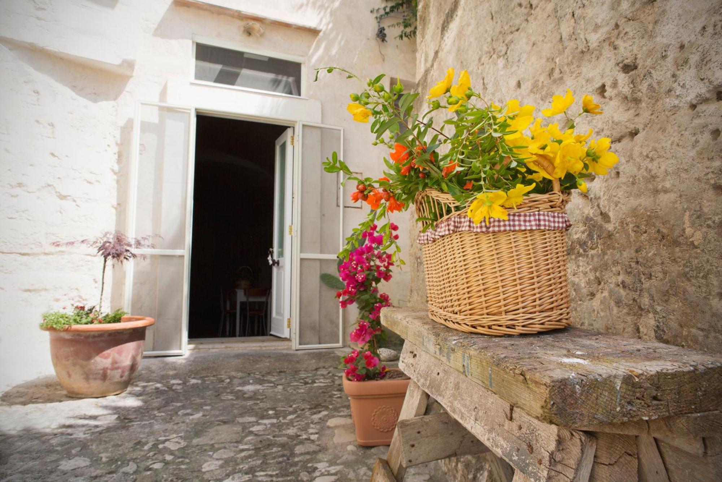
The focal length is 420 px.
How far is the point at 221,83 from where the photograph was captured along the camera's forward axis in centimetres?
452

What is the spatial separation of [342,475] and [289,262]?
9.89 ft

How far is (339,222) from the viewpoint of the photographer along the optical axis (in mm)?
4727

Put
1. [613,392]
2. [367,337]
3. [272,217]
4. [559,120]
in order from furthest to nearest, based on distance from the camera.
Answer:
[272,217] → [367,337] → [559,120] → [613,392]

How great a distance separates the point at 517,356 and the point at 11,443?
8.47ft

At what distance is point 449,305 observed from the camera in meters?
0.96

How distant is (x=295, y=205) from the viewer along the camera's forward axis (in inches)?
180

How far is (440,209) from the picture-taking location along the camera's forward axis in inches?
39.3

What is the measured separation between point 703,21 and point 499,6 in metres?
1.11

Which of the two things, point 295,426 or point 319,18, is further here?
point 319,18

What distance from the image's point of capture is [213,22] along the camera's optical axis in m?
4.46

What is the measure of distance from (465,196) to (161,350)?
152 inches

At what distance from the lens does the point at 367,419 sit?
2.10m

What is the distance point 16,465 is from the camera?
186 cm

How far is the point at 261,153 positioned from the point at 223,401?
628 cm

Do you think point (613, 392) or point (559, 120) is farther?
point (559, 120)

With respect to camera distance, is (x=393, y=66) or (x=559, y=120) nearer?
(x=559, y=120)

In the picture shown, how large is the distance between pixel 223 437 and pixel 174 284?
2.19m

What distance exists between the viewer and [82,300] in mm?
3688

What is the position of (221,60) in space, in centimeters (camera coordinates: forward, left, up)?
(452, 151, 195)

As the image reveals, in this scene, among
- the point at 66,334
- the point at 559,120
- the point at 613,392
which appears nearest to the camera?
the point at 613,392

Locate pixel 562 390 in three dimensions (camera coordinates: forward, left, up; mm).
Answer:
(568, -274, -203)

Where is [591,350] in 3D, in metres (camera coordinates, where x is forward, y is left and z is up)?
(0.75, -0.41, -0.20)
